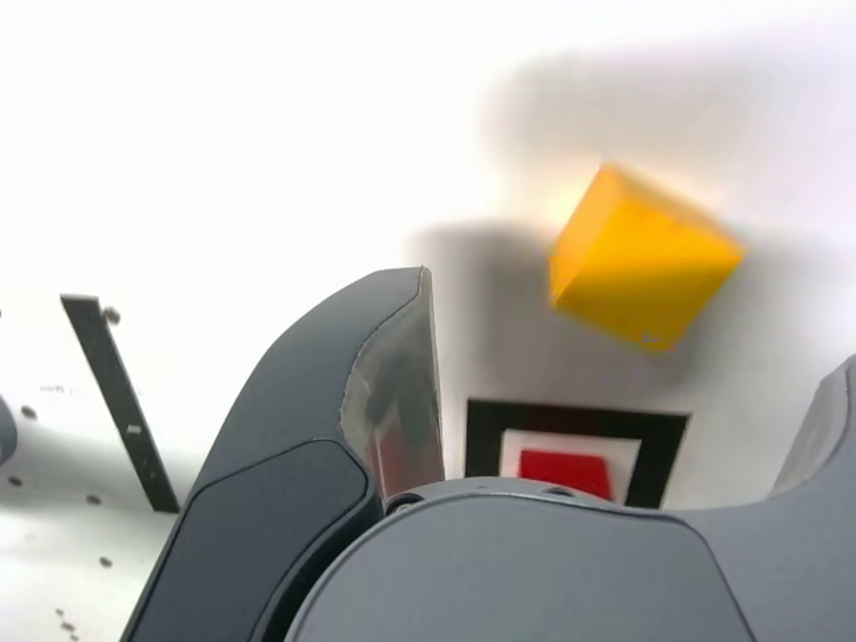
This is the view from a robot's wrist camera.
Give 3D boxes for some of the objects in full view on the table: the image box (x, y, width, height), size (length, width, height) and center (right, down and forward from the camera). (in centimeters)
- yellow cube: [550, 166, 195, 184]; [4.1, 4.0, 4.1]; [6.6, -2.3, 17.1] cm

